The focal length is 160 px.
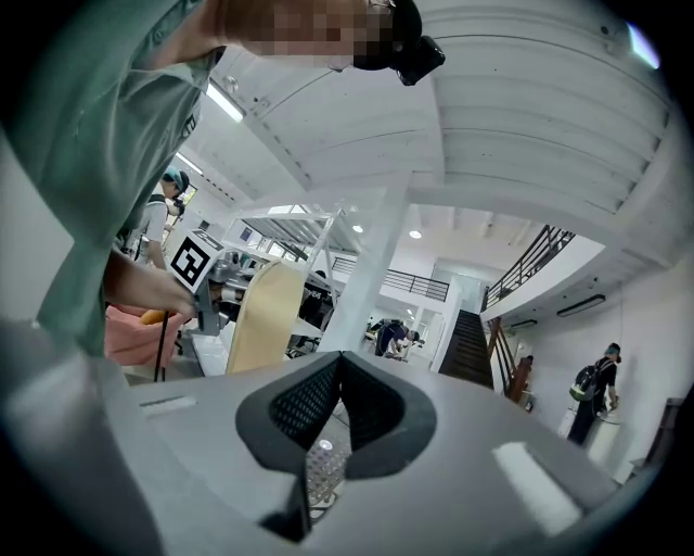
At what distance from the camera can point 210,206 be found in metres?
3.894

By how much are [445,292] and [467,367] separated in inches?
135.79

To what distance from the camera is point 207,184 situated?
3604 mm

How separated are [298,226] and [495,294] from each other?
575.9 cm

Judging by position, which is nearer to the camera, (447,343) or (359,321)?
(359,321)

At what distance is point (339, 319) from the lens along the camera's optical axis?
1270 millimetres

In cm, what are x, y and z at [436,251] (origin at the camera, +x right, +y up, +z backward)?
(369.5, 94.3, -609.0)

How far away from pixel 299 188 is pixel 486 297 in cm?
635.1

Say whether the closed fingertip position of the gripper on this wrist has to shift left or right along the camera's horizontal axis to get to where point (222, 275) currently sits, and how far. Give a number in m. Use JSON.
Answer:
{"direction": "left", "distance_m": 0.162}

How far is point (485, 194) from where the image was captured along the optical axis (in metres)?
1.091

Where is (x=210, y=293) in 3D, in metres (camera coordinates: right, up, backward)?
(-0.184, -0.026, -0.188)

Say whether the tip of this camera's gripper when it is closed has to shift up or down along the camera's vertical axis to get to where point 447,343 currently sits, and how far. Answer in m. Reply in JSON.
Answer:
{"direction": "down", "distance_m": 1.051}

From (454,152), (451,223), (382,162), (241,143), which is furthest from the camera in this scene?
(451,223)

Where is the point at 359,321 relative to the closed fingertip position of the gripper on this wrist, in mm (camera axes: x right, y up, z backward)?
(122, -319, -1155)

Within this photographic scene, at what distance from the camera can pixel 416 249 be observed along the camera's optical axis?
6500 mm

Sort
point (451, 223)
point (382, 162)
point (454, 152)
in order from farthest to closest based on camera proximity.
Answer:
point (451, 223) → point (382, 162) → point (454, 152)

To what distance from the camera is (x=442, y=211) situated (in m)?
5.324

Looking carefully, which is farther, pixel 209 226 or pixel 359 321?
pixel 209 226

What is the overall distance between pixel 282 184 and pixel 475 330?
5825 mm

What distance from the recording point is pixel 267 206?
9.888ft

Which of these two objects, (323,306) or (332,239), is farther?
(323,306)

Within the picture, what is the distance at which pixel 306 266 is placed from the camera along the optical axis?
3.338 ft

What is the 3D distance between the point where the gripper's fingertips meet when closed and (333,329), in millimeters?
1220

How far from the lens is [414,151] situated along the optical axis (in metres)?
1.278

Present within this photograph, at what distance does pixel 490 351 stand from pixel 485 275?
12.474 ft

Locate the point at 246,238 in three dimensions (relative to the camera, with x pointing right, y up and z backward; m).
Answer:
(-3.331, 1.236, -5.030)

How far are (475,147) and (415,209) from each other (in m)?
4.872
